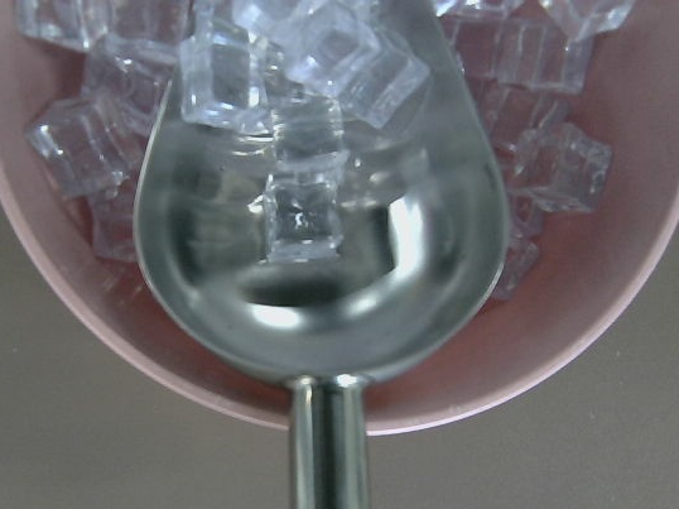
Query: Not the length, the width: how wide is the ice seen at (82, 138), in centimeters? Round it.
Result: Roughly 3cm.
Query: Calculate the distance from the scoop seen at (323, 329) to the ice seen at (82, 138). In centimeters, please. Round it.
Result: I'd say 10cm.
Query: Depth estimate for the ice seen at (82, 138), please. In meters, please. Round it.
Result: Estimated at 0.18m.
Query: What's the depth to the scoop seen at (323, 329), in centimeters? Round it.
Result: About 16cm from the camera.
